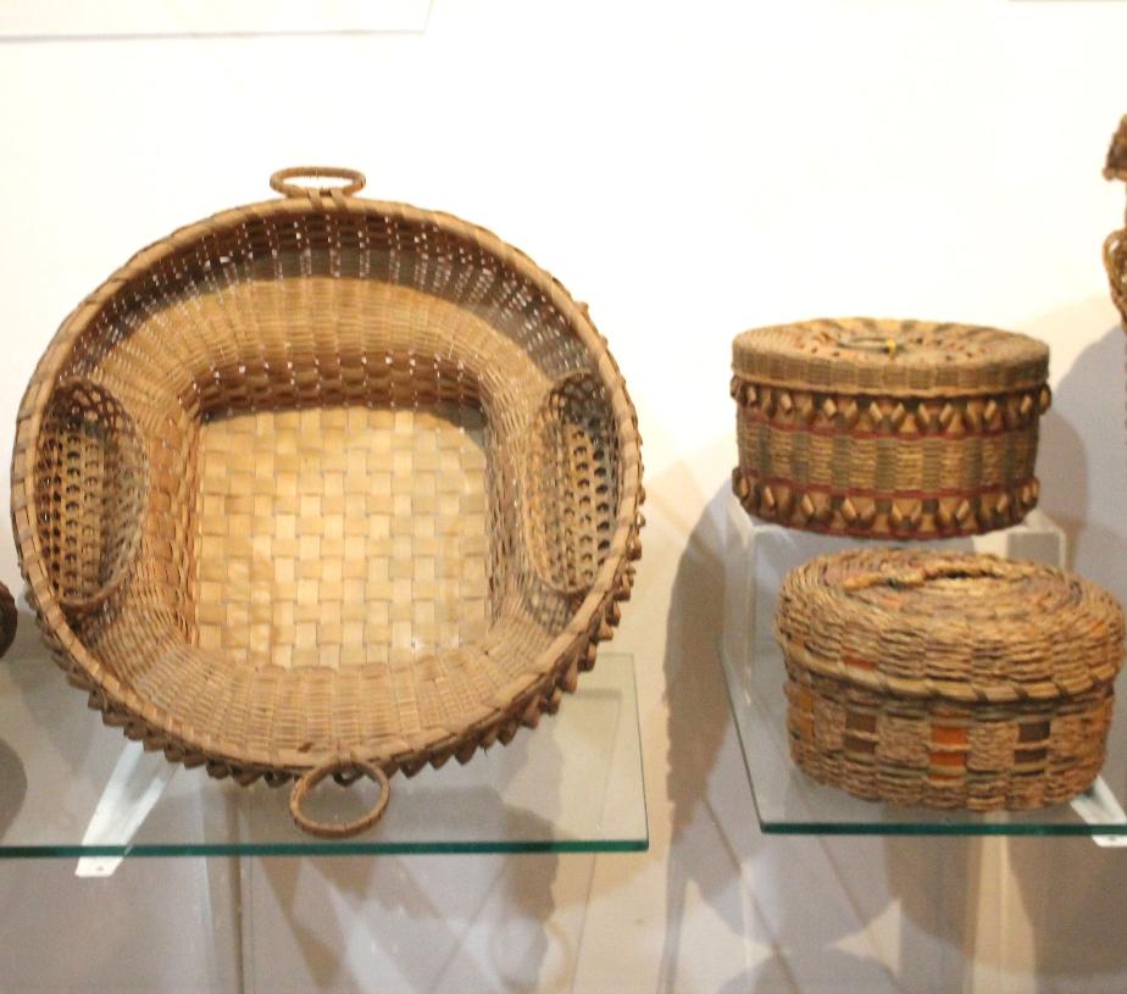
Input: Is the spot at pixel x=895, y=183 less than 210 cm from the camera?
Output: yes
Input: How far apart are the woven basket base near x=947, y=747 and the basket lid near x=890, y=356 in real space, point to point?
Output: 19.4 cm
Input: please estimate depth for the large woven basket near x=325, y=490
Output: 113.0 cm
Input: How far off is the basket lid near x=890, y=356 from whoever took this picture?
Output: 106.2 cm
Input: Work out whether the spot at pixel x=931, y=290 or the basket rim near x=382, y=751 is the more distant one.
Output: the spot at pixel x=931, y=290
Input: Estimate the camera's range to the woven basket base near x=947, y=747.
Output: 98.2 cm
